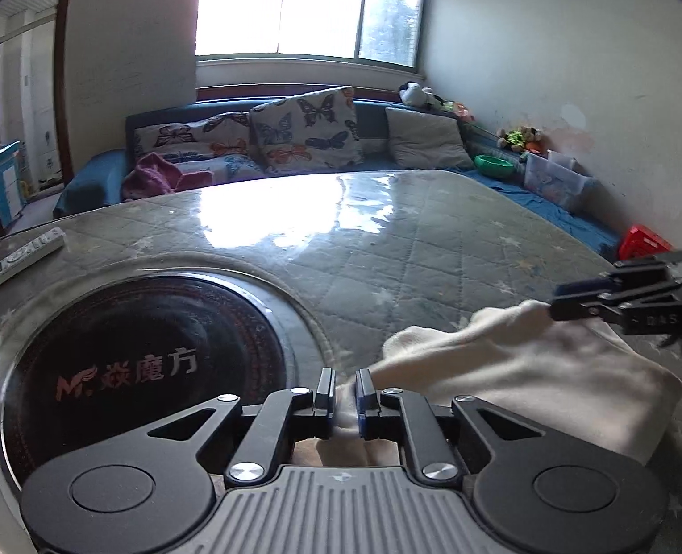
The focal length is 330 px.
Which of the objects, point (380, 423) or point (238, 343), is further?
point (238, 343)

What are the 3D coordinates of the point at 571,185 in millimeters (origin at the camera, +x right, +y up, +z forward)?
(1367, 566, 1569)

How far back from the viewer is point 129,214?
379 mm

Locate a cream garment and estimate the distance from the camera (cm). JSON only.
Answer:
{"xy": [543, 370], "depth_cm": 18.4}

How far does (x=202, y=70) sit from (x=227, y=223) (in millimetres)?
2295

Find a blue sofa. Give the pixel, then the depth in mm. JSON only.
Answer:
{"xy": [101, 174], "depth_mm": 957}

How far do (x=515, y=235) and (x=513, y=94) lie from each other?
2310mm

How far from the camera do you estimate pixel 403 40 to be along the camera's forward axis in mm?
2542

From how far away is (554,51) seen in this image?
1.524m

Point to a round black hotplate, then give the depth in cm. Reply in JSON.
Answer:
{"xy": [141, 366], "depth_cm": 18.8}

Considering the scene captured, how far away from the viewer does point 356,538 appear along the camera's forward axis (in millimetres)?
43

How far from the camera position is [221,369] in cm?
19.7

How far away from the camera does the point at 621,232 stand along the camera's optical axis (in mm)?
1505

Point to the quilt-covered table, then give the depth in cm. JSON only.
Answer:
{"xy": [387, 232], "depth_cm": 37.2}

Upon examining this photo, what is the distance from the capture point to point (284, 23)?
6.783 feet

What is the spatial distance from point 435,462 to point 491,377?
0.448ft

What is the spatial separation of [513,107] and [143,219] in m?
2.573

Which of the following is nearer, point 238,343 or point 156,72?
point 238,343

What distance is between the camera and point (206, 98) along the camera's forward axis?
1.759m

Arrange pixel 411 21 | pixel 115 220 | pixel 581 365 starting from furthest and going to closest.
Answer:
pixel 411 21 > pixel 115 220 > pixel 581 365

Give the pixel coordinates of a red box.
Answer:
(646, 245)

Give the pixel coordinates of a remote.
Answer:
(25,254)

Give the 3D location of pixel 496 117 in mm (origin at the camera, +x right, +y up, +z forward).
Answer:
(1221, 1282, 2188)
